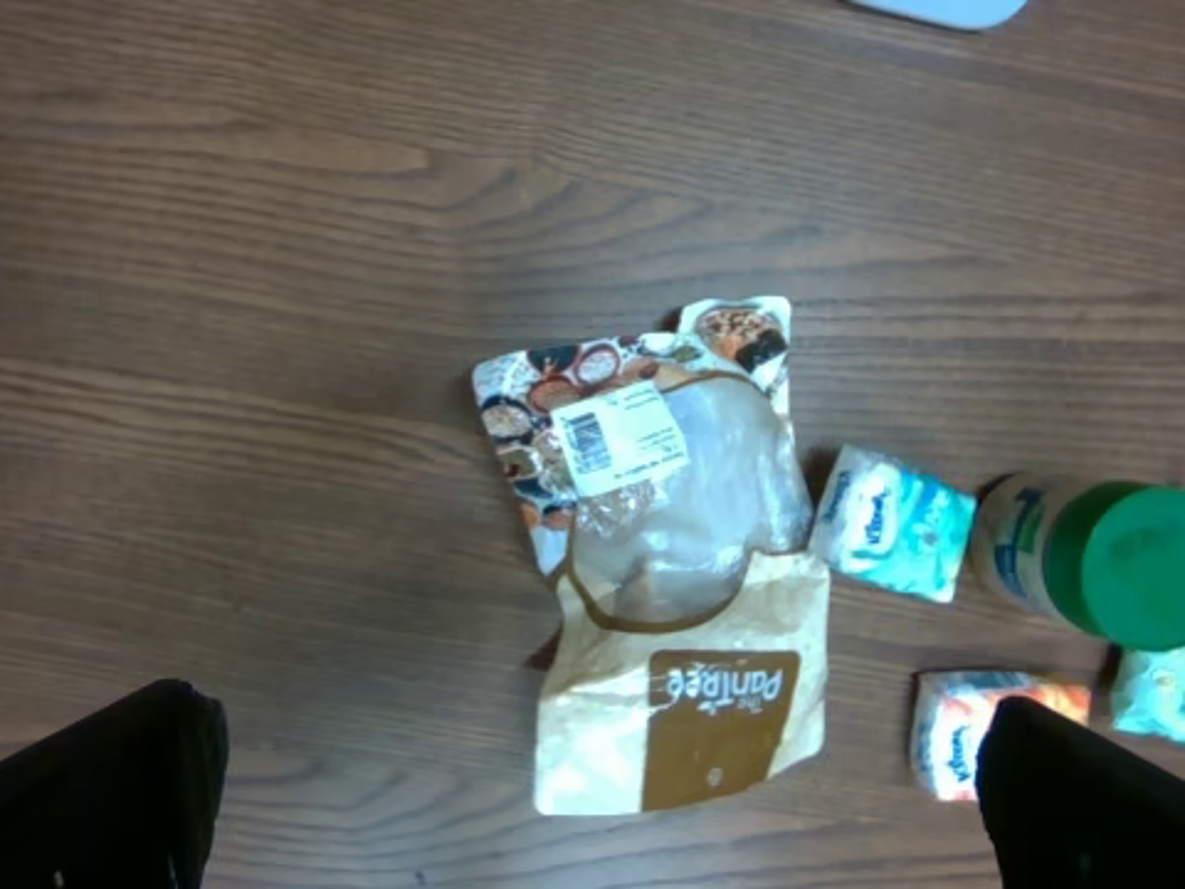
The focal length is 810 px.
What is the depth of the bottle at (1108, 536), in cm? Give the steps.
True size ≈ 5.9 cm
Opposite edges: (1092, 632), (1117, 483)
Size in pixels = sqrt((1117 - 1092)^2 + (632 - 483)^2) = 151 px
Depth = focal length * true size / size in pixels = 810 * 5.9 / 151 = 31.6 cm
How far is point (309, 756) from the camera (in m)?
0.37
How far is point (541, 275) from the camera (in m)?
0.37
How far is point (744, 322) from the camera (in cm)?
36.2
